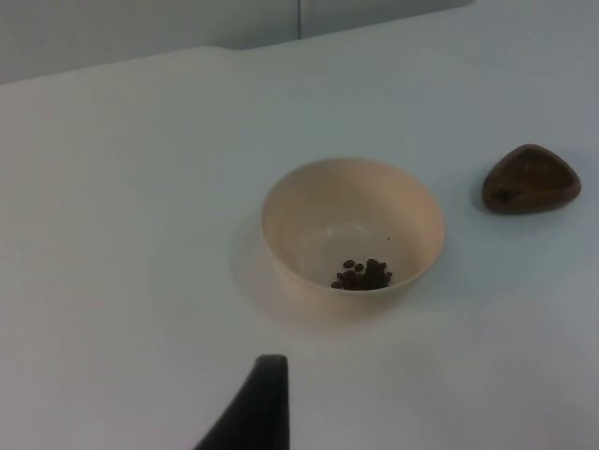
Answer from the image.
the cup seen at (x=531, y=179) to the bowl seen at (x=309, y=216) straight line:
8.9 in
